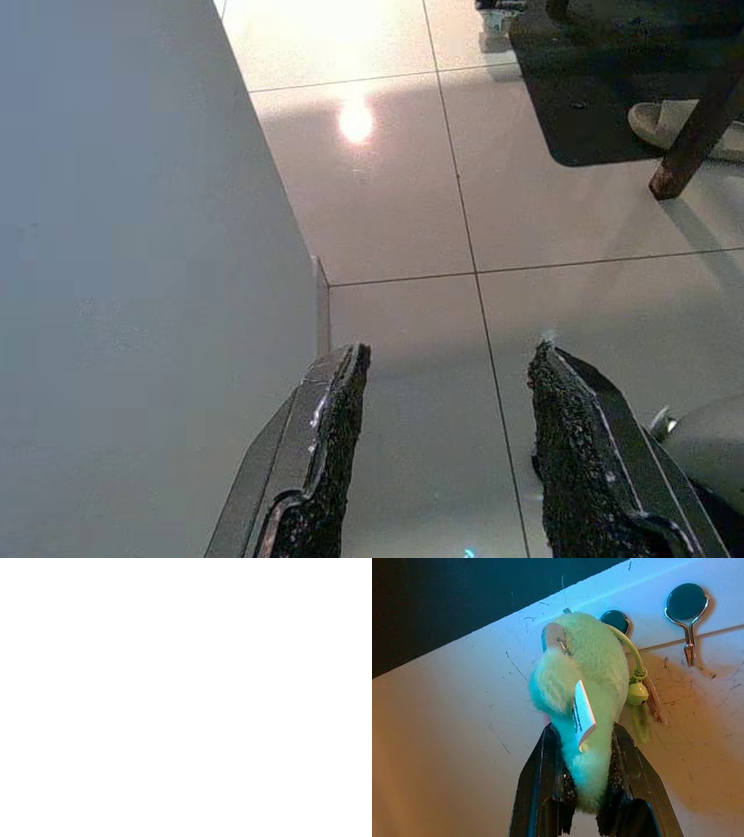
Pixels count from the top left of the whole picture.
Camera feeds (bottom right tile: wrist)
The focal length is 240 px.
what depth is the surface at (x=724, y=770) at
137 millimetres
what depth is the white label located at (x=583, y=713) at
71 millimetres
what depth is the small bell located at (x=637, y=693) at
144 millimetres
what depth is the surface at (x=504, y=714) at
222 millimetres
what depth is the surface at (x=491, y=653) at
214 millimetres
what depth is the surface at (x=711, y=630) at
125 millimetres
